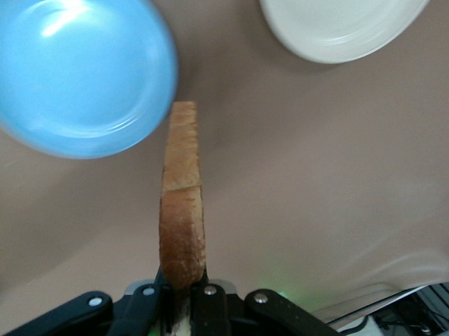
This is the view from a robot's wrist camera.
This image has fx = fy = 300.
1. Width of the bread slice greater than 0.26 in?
Yes.
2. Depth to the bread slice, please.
Approximately 4.6 in.
